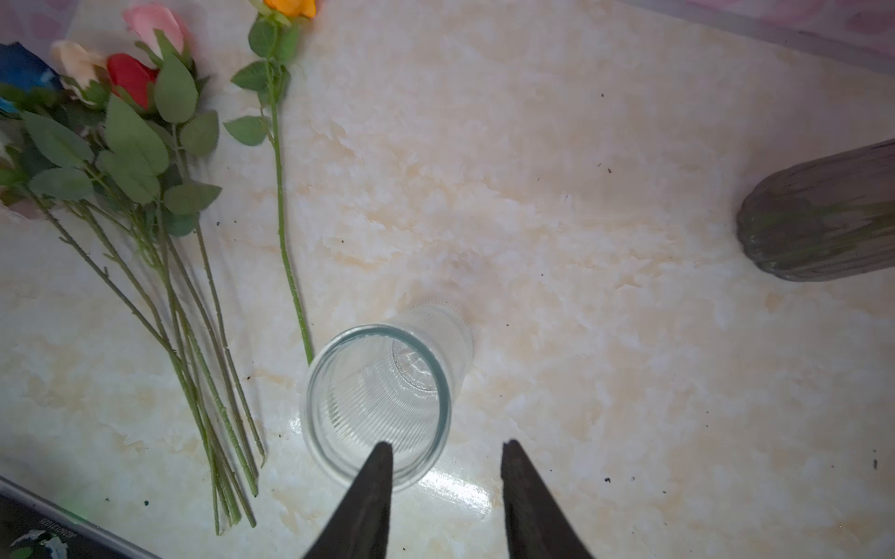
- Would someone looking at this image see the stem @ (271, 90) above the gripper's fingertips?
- Yes.
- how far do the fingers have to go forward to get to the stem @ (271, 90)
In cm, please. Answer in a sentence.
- The remaining forward travel before the fingers are even with the stem @ (271, 90) is 34.5 cm.
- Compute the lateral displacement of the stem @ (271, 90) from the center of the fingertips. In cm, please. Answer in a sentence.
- The left/right displacement of the stem @ (271, 90) relative to the tool tip is 18.9 cm left.
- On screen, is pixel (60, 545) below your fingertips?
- Yes.
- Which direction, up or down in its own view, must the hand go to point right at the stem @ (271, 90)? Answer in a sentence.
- Judging by the wrist camera, the tool tip reaches alignment with the stem @ (271, 90) by moving up.
